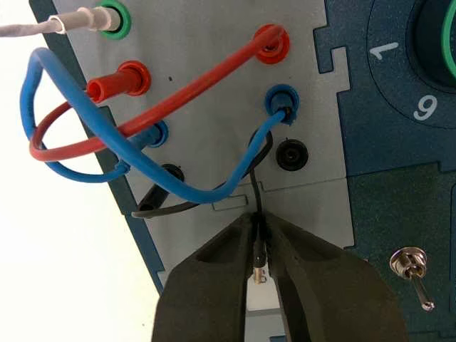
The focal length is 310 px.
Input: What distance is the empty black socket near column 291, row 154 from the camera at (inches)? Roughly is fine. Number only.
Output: 5
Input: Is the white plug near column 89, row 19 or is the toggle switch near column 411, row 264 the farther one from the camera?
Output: toggle switch
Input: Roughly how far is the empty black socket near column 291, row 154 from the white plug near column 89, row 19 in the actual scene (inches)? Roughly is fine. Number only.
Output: 3
